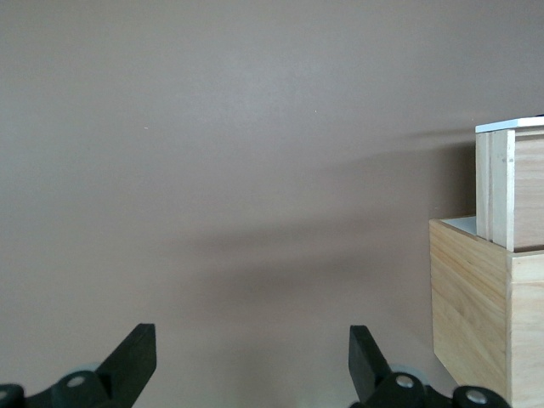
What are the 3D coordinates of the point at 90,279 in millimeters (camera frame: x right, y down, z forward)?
(-329, 128, 584)

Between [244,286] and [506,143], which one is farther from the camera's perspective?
[244,286]

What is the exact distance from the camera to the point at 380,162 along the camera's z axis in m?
0.546

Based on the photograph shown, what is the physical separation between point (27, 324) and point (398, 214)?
69.6cm

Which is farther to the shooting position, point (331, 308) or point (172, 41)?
point (331, 308)

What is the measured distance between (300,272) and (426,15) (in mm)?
459

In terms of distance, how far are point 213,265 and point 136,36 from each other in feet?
1.283

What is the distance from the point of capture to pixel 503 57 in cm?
51.6

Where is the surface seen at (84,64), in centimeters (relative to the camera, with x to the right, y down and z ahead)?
(-30.0, -22.7, 51.5)

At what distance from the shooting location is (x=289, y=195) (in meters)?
0.556

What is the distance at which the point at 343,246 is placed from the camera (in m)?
0.574

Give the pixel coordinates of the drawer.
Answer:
(518,186)

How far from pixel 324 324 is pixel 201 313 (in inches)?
8.88

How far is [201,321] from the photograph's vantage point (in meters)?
0.600

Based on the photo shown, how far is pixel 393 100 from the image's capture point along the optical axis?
1.729 feet

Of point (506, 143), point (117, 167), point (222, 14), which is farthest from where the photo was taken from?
point (117, 167)

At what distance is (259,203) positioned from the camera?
22.00 inches

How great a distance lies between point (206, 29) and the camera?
0.506m
